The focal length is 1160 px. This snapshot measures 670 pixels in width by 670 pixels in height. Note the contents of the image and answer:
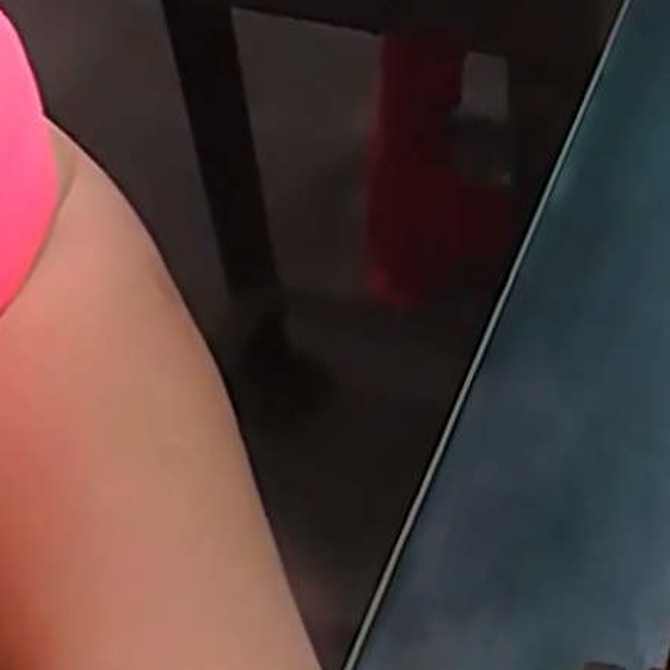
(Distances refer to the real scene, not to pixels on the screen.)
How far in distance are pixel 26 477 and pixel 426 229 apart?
1.14 m

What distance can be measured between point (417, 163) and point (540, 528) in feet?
3.40

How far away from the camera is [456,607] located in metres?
0.28

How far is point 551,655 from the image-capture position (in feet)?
0.87

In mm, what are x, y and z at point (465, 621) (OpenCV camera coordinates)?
(32, 70, 276)

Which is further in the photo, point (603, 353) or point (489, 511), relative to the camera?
point (603, 353)

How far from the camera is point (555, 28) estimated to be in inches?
20.05

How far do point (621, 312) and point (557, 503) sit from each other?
71mm

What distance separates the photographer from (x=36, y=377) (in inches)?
10.59

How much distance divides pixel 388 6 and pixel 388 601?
33.6cm

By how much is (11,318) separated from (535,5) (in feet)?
1.03

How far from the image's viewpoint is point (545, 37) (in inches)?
20.19

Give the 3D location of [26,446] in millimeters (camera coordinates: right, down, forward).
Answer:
(-65, 24, 255)

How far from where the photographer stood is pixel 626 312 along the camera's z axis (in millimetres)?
340

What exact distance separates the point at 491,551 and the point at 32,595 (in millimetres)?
114

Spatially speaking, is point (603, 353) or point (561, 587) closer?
point (561, 587)

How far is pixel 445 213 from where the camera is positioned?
1.34 meters

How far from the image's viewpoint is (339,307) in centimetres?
118.5

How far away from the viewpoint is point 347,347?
120.5 centimetres

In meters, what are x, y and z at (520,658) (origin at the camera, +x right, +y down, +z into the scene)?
(0.044, 0.077, 0.267)

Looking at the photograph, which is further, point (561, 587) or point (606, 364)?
point (606, 364)
